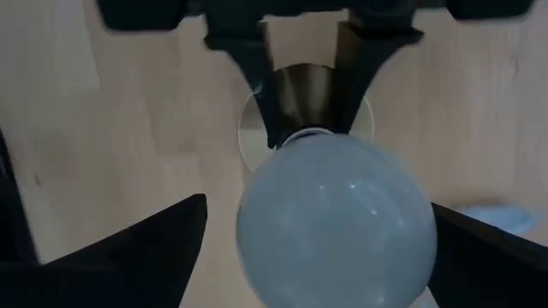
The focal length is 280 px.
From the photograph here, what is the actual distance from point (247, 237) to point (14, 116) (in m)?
0.335

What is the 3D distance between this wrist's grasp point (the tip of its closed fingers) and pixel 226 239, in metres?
0.208

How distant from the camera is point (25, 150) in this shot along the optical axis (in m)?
0.289

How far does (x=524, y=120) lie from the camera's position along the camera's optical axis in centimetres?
25.2

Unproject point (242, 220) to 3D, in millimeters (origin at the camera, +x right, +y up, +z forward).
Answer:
(-10, -19, 83)

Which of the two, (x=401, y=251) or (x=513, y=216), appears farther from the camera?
(x=513, y=216)

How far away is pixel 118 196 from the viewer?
0.961 feet

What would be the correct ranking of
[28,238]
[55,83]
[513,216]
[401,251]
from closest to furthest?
[401,251] → [513,216] → [55,83] → [28,238]

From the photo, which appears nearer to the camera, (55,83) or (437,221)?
(437,221)

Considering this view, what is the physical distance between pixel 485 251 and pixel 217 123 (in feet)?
0.778

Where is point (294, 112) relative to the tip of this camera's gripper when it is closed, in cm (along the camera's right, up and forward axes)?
(0.2, 4.5, 6.4)

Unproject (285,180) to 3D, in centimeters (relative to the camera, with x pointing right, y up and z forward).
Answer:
(0.3, -0.7, 7.7)

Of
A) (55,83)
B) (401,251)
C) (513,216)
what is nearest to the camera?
(401,251)

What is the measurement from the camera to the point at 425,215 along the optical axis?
0.077m

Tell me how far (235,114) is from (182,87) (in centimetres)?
5.7

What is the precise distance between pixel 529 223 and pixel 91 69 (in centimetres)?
43.2

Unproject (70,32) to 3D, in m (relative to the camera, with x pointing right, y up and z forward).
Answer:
(-0.195, 0.118, 0.263)

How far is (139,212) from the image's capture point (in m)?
0.295

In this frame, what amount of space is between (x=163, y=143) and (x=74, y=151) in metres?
0.097

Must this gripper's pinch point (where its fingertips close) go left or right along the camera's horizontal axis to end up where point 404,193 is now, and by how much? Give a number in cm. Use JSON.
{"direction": "right", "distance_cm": 2.4}

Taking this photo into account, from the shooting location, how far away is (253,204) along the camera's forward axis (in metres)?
0.081

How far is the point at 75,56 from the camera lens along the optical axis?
0.267 metres

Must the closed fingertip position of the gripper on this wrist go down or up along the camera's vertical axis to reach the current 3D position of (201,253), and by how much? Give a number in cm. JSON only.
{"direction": "down", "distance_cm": 8.7}

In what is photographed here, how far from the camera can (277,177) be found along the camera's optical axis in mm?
79

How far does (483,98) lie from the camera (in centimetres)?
25.1

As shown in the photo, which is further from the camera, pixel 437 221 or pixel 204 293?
pixel 204 293

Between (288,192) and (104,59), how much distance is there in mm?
274
